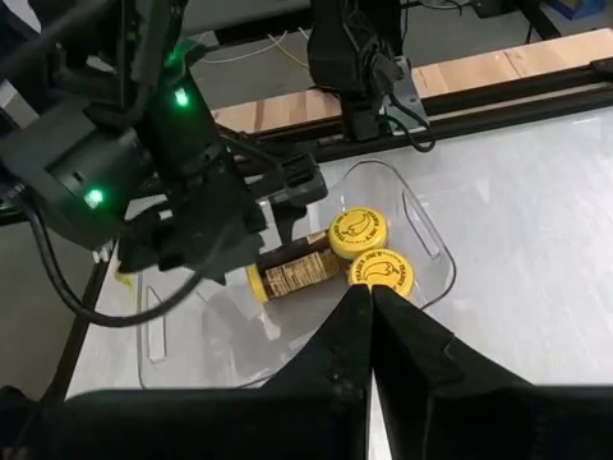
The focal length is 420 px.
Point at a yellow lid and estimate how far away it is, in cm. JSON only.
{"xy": [359, 224], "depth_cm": 35.6}
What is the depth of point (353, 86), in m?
0.503
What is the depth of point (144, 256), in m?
0.317
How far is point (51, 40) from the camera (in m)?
0.219
